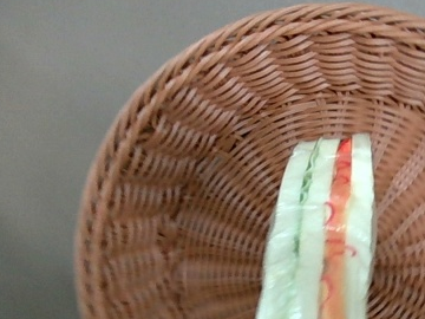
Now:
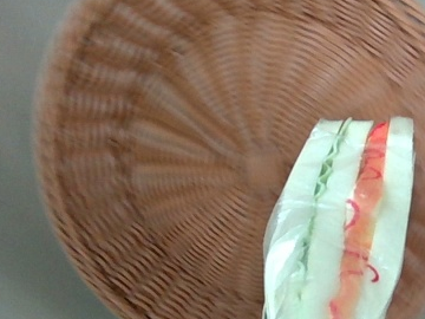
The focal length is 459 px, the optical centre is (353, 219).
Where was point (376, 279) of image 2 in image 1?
moved
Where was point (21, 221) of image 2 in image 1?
out of view
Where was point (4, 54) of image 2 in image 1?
[33, 134]
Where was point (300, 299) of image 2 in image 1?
moved
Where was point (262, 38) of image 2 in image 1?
[341, 122]
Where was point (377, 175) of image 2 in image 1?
moved
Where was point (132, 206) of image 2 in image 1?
[178, 308]
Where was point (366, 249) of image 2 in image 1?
moved
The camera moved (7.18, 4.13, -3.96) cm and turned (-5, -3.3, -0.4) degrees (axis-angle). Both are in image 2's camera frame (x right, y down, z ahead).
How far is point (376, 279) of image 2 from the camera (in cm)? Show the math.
Same point in image 1: it moved, so can't triangulate
Depth ≈ 15.1 cm
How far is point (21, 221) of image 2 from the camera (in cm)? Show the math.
Same point in image 1: out of view, so can't triangulate
Depth ≈ 38.1 cm
